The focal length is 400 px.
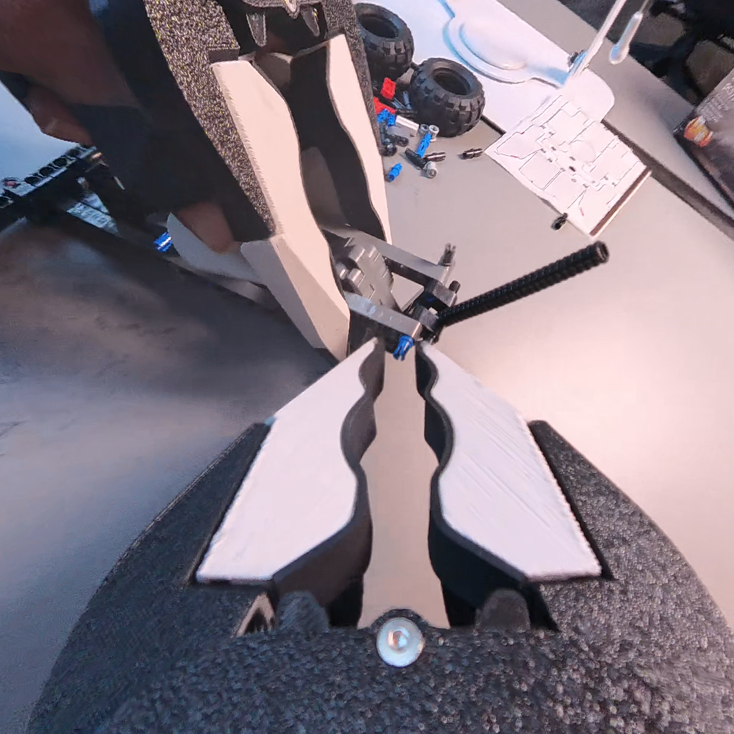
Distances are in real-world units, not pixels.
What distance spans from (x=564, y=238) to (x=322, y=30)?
0.695 feet

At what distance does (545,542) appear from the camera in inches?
2.54

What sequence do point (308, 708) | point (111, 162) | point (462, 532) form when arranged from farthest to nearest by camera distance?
point (111, 162) > point (462, 532) > point (308, 708)

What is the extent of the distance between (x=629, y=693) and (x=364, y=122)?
181 mm

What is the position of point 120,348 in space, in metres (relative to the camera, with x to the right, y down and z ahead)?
(-0.105, -0.007, 0.186)

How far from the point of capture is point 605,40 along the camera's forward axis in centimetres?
43.0

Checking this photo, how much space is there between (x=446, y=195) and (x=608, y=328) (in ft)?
0.460

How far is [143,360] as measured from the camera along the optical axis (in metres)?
0.185

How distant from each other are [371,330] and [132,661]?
0.421 ft

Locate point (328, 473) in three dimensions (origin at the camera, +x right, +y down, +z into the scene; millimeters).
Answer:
(-7, 22, 82)

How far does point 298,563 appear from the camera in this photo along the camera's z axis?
65 millimetres

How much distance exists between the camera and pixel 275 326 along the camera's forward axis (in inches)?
8.08

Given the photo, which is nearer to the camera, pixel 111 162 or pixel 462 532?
pixel 462 532

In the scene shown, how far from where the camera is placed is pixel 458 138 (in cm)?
30.3

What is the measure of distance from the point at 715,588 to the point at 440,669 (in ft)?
0.782

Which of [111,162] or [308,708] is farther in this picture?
[111,162]

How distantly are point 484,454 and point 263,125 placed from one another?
0.104 metres

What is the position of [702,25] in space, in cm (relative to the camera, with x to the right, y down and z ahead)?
(136.7, -137.3, 155.5)

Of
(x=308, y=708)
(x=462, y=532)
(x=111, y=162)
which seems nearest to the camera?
(x=308, y=708)

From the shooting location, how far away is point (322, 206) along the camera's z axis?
17.9cm

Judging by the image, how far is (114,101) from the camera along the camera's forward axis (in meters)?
0.110

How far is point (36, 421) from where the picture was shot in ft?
0.548
